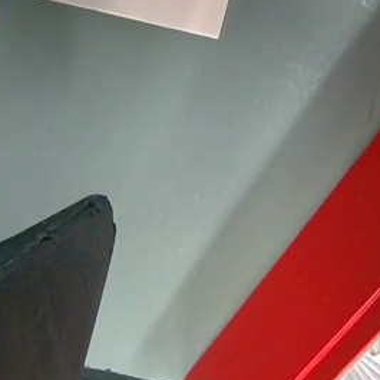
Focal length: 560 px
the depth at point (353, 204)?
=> 194 mm.
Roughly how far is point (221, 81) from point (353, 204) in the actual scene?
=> 63 mm.
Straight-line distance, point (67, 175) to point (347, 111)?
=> 102 mm.
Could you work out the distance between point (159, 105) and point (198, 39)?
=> 27 mm.
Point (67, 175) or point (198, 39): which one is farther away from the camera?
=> Point (67, 175).
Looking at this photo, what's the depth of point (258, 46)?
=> 177 mm.
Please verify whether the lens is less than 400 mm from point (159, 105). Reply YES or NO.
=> YES.
